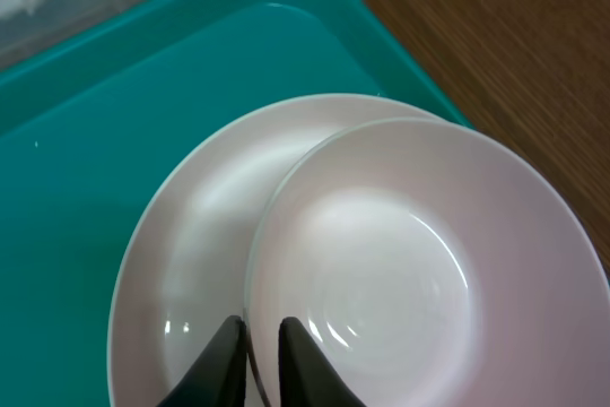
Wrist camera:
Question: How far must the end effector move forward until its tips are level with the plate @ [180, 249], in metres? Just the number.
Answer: 0.048

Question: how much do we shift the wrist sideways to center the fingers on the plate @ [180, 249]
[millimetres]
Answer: 31 left

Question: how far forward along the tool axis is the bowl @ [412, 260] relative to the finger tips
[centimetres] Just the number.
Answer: 5.4

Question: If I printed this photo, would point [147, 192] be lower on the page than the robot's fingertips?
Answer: no

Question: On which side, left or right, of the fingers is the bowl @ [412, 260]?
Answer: right

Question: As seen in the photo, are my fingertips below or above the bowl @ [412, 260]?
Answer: below

